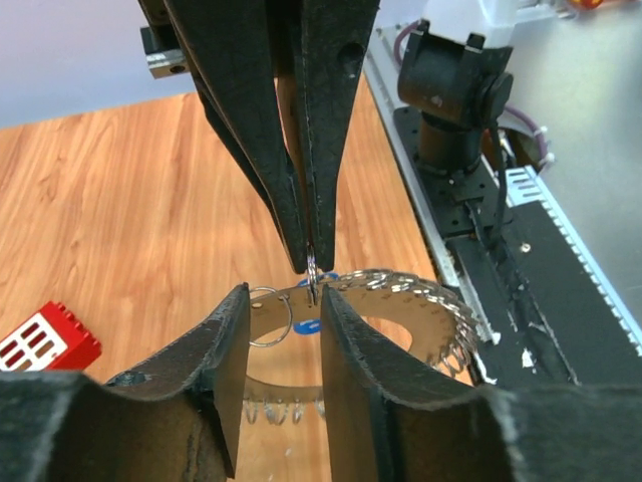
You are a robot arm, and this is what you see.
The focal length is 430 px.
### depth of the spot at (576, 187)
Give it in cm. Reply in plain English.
The spot at (576, 187) sits 44.8cm from the camera.

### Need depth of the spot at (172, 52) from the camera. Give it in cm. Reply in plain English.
The spot at (172, 52) is at a depth of 15.4cm.

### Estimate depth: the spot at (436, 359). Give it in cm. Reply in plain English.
In this image, the depth of the spot at (436, 359) is roughly 18.7cm.

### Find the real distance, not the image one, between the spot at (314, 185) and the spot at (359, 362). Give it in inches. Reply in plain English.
The spot at (314, 185) and the spot at (359, 362) are 2.7in apart.

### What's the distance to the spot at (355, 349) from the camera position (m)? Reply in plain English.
The distance between the lens and the spot at (355, 349) is 0.093m.

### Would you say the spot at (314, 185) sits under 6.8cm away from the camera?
No

